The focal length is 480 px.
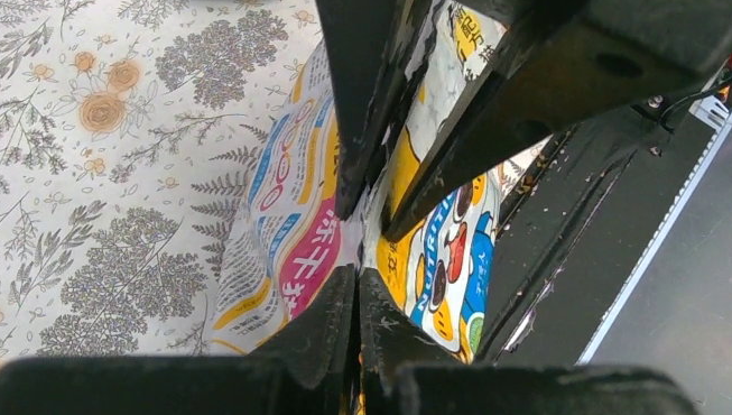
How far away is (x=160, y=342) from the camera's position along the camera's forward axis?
0.391 metres

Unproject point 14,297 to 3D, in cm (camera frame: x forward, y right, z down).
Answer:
(38.7, -28.8, 7.4)

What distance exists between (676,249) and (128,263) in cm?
50.4

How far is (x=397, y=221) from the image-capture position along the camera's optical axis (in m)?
0.162

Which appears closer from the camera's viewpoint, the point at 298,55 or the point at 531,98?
the point at 531,98

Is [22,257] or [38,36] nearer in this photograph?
[22,257]

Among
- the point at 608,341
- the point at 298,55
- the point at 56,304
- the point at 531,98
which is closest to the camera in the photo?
the point at 531,98

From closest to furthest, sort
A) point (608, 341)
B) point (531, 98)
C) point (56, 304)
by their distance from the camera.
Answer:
point (531, 98)
point (56, 304)
point (608, 341)

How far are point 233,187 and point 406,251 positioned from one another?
0.276 metres

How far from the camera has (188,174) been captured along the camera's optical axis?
431 mm

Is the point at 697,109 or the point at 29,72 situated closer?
the point at 29,72

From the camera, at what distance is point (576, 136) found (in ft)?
1.588

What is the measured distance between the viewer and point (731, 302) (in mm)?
452

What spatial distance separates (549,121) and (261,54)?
1.370ft

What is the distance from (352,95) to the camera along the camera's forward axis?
0.119 m

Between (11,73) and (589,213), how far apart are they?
1.822 feet

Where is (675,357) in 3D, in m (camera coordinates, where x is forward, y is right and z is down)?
(0.432, 0.281, 0.136)

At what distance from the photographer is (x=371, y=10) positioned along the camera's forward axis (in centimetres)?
9.5

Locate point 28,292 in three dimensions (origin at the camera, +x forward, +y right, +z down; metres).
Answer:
(0.390, -0.278, 0.070)

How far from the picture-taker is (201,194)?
1.403ft

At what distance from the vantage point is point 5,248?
0.397 meters

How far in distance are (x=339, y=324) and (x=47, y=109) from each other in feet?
1.490

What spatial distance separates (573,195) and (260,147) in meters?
0.302
